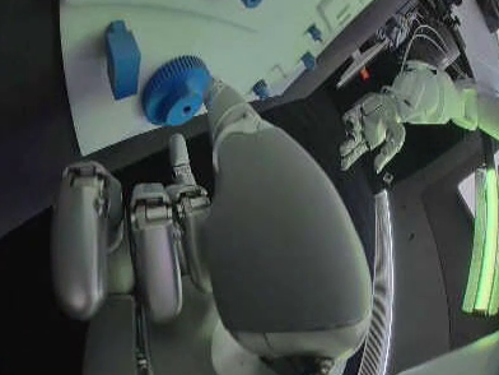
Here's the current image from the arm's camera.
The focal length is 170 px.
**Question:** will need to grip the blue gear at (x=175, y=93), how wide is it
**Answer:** 55 millimeters

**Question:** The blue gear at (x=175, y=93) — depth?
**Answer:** 116 millimeters

